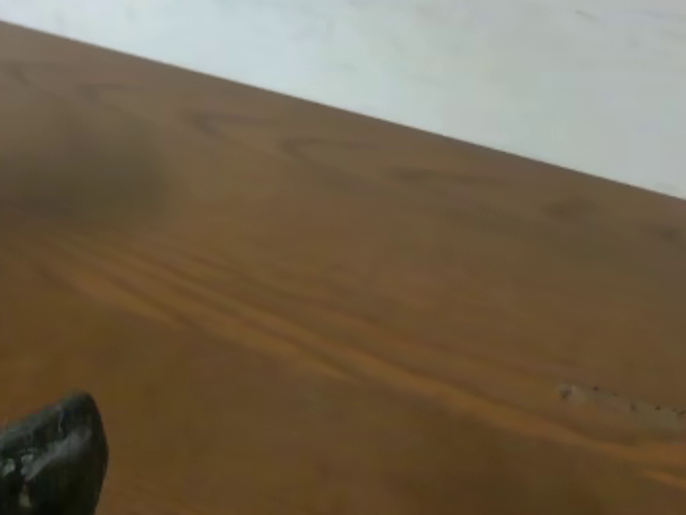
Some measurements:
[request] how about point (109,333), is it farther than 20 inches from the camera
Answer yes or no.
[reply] No.
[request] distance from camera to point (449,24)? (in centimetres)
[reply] 54.2 centimetres.
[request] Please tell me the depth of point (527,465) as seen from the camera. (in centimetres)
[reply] 30.0 centimetres.
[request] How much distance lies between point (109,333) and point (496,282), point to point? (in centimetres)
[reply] 23.8 centimetres.
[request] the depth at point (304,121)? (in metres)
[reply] 0.594 metres.
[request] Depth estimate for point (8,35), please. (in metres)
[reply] 0.679 metres.
